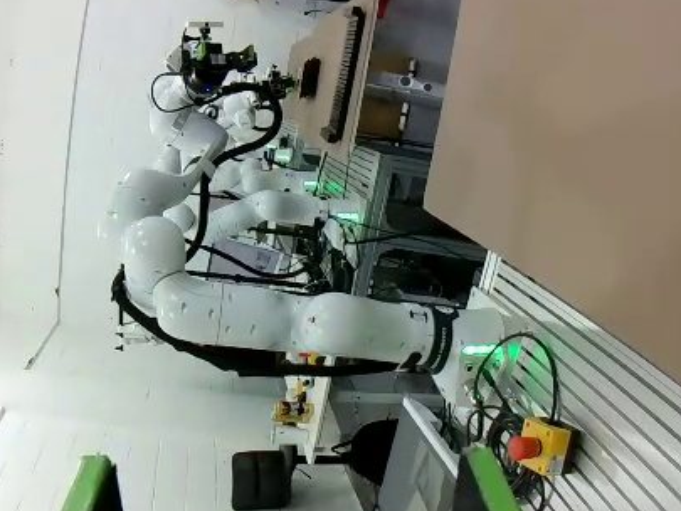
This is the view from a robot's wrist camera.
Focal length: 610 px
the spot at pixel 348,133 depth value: 2.00 m
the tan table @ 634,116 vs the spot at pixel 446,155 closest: the tan table @ 634,116
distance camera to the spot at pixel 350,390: 2.41 m
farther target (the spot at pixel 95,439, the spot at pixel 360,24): the spot at pixel 95,439
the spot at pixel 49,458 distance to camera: 3.46 m
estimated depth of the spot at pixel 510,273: 1.14 m
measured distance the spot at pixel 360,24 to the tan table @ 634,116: 1.48 m
